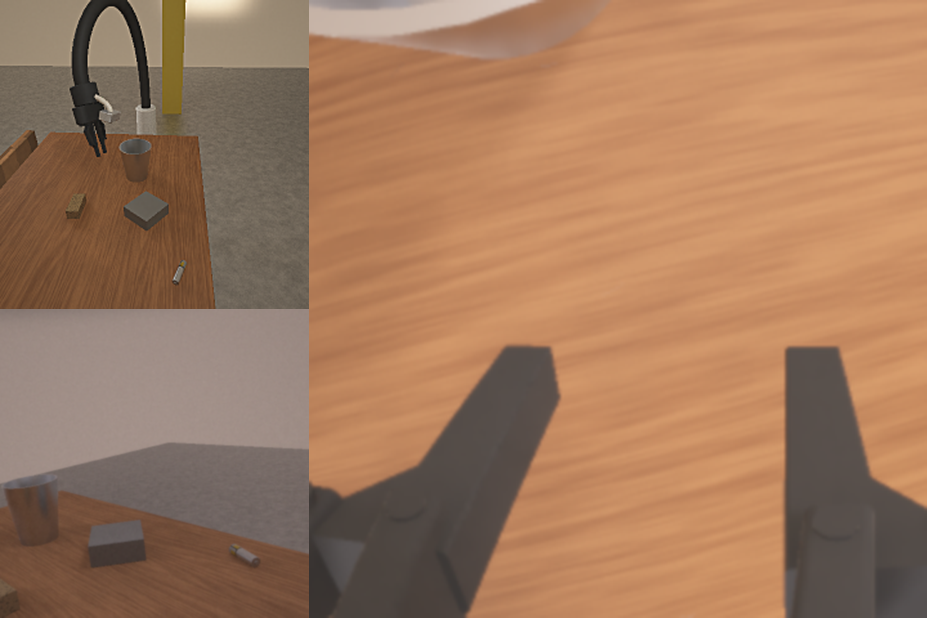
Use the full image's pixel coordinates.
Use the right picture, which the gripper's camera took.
* **the surface at <856, 352> depth value:** 19.4 centimetres
* **camera range to the surface at <340, 210>:** 18.3 centimetres
* **camera range to the surface at <325, 61>:** 17.7 centimetres
* **sensor-to-surface at <405, 382> distance:** 19.1 centimetres
* **the surface at <556, 247> depth (from camera):** 18.7 centimetres
* **the surface at <881, 165> camera range:** 18.6 centimetres
